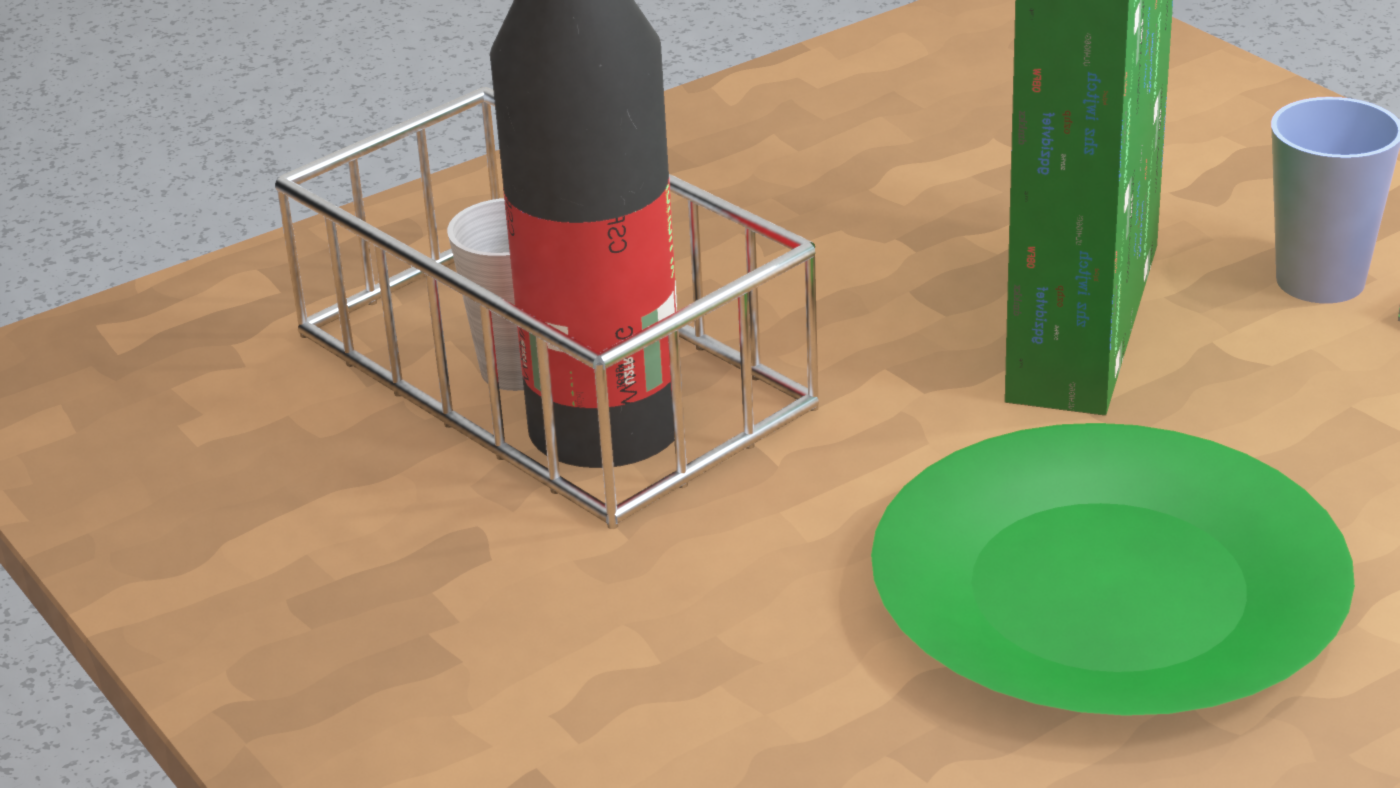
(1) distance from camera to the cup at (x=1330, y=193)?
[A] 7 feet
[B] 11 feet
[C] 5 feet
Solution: [C]
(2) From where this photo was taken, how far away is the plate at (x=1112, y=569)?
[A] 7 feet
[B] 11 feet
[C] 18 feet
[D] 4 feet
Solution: [D]
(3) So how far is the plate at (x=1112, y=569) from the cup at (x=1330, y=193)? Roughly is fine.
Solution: 1 foot
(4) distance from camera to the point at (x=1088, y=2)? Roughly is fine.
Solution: 4 feet
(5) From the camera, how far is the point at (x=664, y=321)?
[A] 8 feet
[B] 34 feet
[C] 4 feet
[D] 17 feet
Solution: [C]
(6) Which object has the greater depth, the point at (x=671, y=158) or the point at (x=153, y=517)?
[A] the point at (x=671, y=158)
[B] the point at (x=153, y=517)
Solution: [A]
